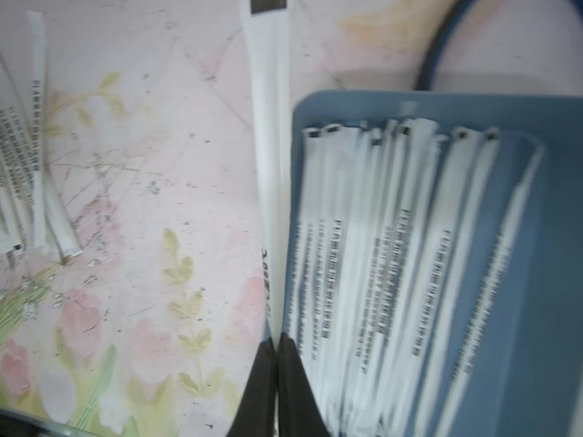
Seen from the camera, which is farther off, the spot at pixel (103, 326) or the spot at pixel (416, 369)? spot at pixel (103, 326)
Please tell me the depth of the boxed straws at (396, 265) as seen from the camera. Answer in centimetres. Number only. 19.2
Which object, the spot at pixel (302, 385) or the spot at pixel (513, 419), has more distance to the camera? spot at pixel (513, 419)
What distance is the spot at pixel (344, 393) from the camera at, in centimetres? Number only. 20.8
What distance separates the boxed straws at (396, 265) from the spot at pixel (434, 260), in centimetres? Number only. 2.6
how far is it the spot at pixel (513, 419) to the spot at pixel (292, 250)
Answer in centimetres. Number only. 18.7
Does the spot at pixel (292, 250) fall at a range of less than 30 cm from the camera? Yes.
